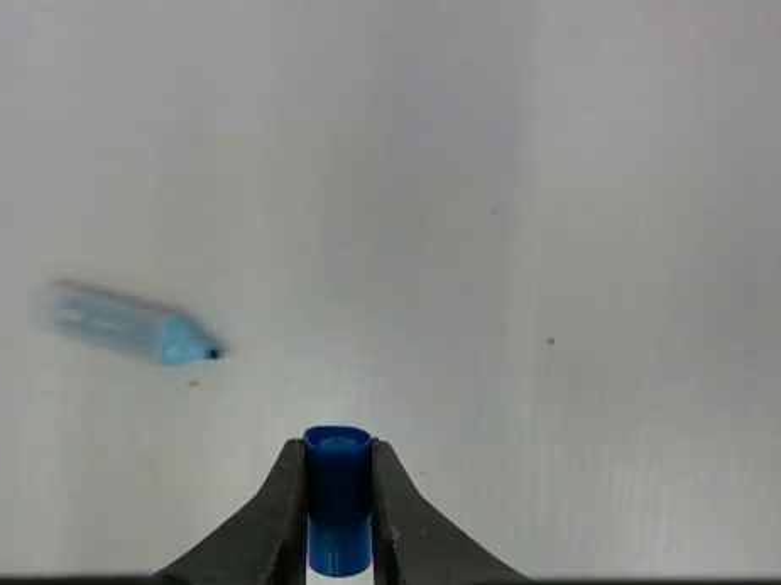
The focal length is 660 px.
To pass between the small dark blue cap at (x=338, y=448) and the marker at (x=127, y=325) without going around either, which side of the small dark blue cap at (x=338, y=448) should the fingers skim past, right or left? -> left
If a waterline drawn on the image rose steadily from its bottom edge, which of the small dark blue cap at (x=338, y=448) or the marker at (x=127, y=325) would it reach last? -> the marker
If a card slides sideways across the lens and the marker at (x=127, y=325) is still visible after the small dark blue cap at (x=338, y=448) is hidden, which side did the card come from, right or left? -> right
